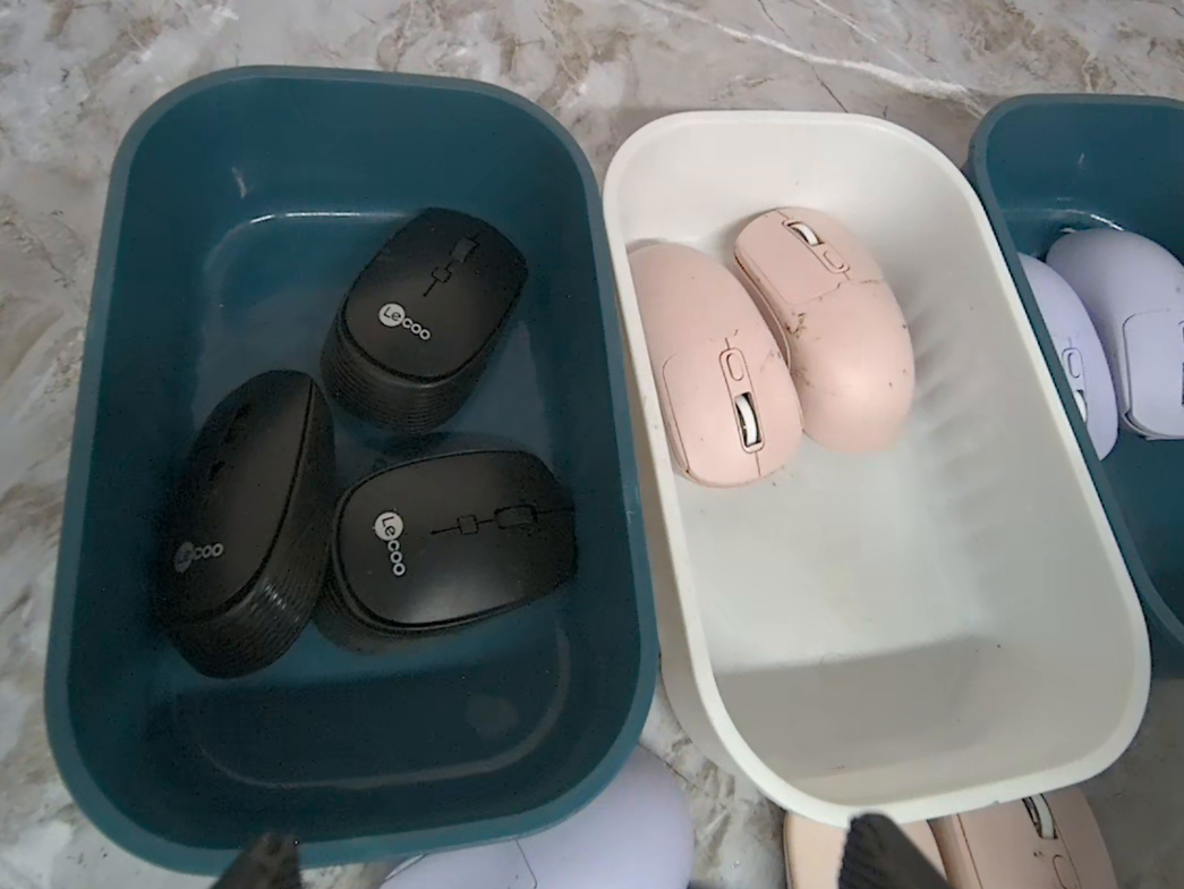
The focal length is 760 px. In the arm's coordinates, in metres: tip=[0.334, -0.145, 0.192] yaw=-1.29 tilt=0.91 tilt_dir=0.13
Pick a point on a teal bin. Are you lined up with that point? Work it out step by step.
Teal bin: pixel (461, 738)
Going straight down, the gripper lands at: (476, 836)
Offset right in the picture ≈ -0.001 m
Offset up in the picture ≈ 0.026 m
Picture right, in the arm's axes = (cos(yaw), sin(yaw)) = (cos(-1.29), sin(-1.29)) = (0.277, -0.961)
Picture up, in the arm's axes = (-sin(yaw), cos(yaw)) = (0.961, 0.277)
Move = offset right * picture right + offset up * picture up = -0.001 * (0.277, -0.961) + 0.026 * (0.961, 0.277) = (0.025, 0.008) m
Target = tip + move = (0.334, -0.145) + (0.025, 0.008) = (0.359, -0.137) m
Length of the move = sqrt(0.025^2 + 0.008^2) = 0.026 m
Lined up (within 0.02 m)? 0.026 >= 0.02, so no
